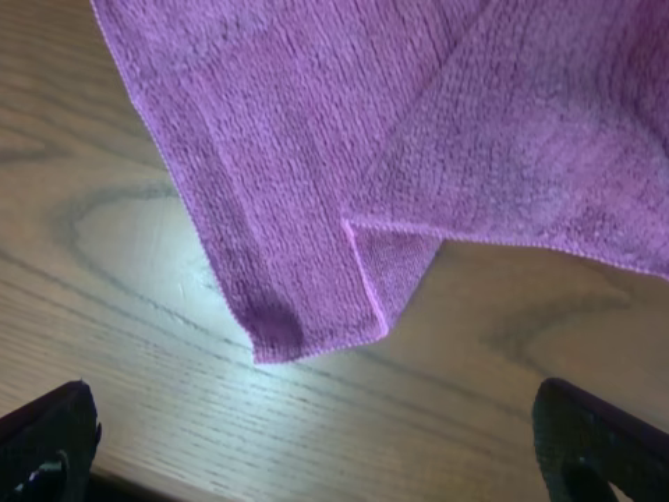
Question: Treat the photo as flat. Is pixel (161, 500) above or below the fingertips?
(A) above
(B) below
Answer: B

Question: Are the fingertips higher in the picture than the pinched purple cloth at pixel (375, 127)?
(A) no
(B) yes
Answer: A

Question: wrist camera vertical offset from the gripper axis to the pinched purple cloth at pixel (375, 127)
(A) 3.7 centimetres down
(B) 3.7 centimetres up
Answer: B

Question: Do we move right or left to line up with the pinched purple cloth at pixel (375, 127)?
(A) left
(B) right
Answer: B

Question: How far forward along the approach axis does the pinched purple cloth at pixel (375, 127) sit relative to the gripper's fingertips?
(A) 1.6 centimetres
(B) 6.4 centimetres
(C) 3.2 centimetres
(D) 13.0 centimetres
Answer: D

